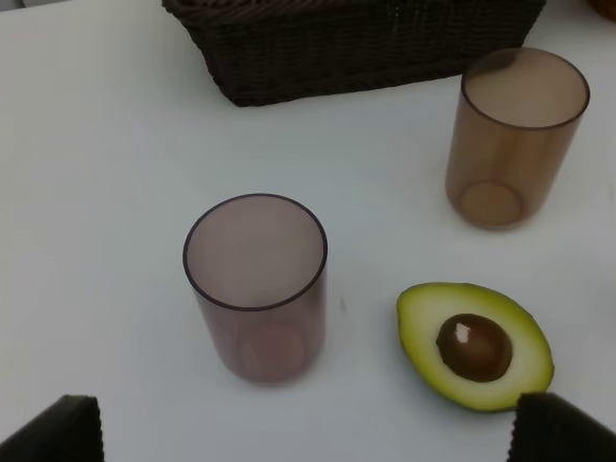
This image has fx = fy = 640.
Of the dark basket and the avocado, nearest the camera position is the avocado.
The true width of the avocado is 0.076 m.
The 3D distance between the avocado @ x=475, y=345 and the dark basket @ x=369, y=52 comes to 0.252 m.
